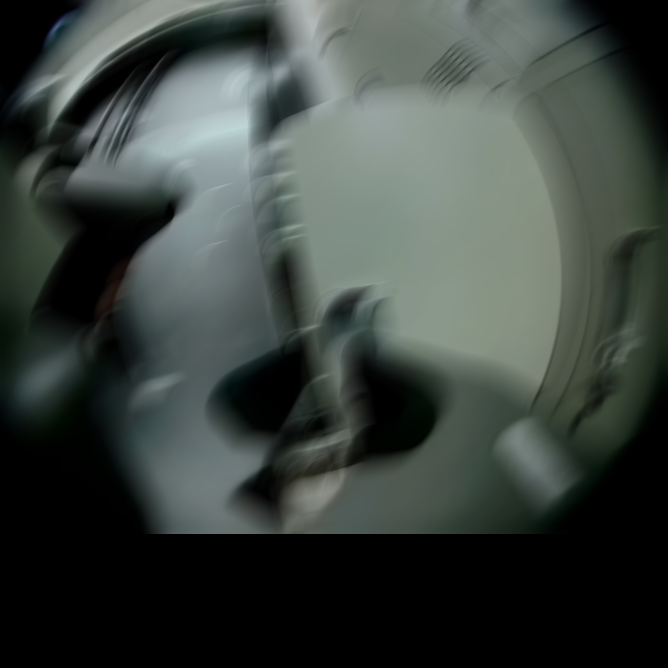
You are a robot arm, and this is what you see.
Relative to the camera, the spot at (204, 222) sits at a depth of 42.2 cm.
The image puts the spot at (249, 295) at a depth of 45.7 cm.
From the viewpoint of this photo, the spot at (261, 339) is 45.9 cm away.
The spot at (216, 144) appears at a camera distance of 42.8 cm.
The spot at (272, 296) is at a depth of 47.6 cm.
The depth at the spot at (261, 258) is 47.2 cm.
